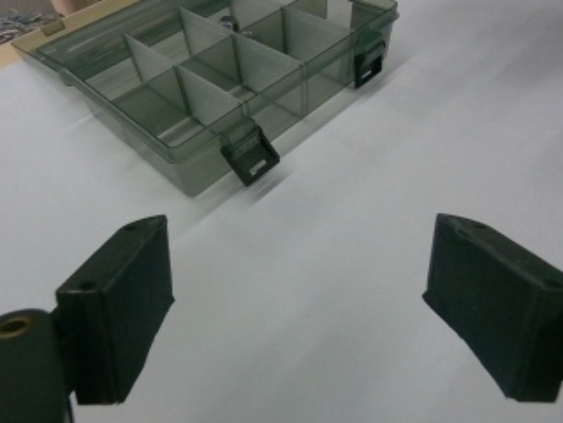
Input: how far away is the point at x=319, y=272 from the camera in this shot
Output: 19.0 cm or so.
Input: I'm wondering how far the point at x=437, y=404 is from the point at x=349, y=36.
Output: That's roughly 20.7 cm.
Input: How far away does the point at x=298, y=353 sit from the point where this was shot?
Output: 16.6 cm or so.
